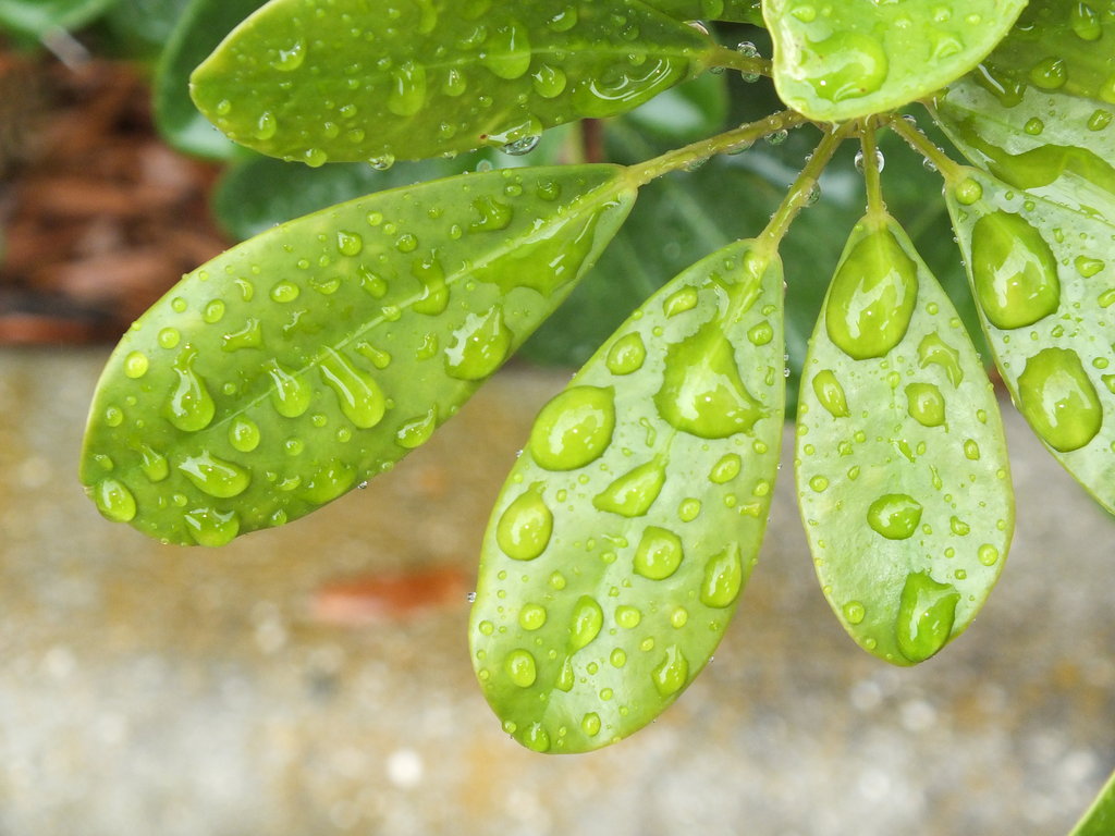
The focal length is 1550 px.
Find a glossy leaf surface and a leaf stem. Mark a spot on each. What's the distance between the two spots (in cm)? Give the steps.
Glossy leaf surface: pixel (331, 348), depth: about 12.3 cm
Leaf stem: pixel (712, 146), depth: about 12.7 cm
Offset across the image: about 3.5 cm
Depth offset = 12.7 - 12.3 = 0.4 cm
Distance = sqrt(offset across the image^2 + depth offset^2) = sqrt(3.5^2 + 0.4^2) = 3.5 cm
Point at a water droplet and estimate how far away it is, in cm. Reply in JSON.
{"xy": [872, 296], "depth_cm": 12.4}
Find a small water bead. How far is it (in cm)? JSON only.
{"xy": [525, 527], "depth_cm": 12.3}
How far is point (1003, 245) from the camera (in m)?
0.123
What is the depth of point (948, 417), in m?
0.123
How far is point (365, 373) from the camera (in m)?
0.124
